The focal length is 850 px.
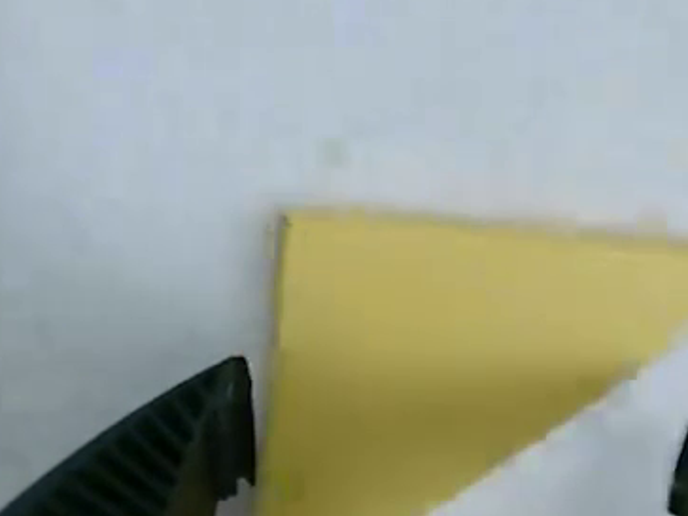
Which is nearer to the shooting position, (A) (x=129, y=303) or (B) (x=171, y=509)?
(B) (x=171, y=509)

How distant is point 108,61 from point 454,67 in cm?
5.3

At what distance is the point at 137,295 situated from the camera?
139 millimetres

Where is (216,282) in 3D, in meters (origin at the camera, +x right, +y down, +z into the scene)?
(-0.021, 0.004, 0.139)

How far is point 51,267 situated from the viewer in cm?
13.9

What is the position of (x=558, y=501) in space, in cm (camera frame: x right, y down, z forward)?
(3.6, 4.1, 14.7)

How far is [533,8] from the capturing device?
0.420 feet

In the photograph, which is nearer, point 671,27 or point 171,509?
point 171,509

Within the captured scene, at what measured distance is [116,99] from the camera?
0.132m

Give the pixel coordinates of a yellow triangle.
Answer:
(464, 375)

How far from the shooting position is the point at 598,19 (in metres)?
0.128

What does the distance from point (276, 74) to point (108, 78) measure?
2.6 centimetres

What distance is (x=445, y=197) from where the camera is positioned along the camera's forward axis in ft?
0.443

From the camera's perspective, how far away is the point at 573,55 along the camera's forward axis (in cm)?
13.0

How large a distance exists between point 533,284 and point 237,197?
0.049 meters

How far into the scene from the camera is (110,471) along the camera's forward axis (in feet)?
0.336

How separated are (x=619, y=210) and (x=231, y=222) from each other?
61 millimetres
